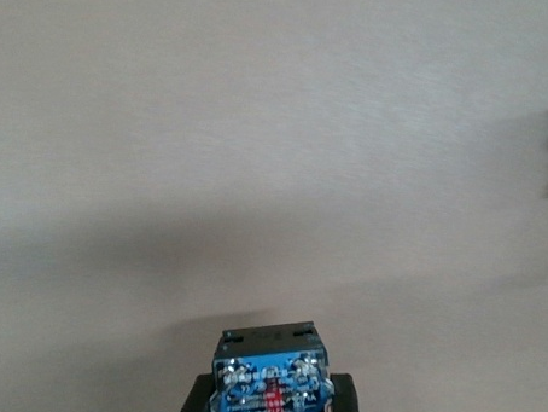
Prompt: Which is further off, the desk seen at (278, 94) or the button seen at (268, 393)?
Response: the desk

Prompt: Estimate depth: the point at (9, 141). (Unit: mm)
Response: 206mm

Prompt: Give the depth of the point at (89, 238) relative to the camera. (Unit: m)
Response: 0.208m

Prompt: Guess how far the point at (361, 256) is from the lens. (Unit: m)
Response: 0.209m

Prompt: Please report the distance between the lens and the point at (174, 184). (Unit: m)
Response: 0.207m

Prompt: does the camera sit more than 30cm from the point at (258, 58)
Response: no

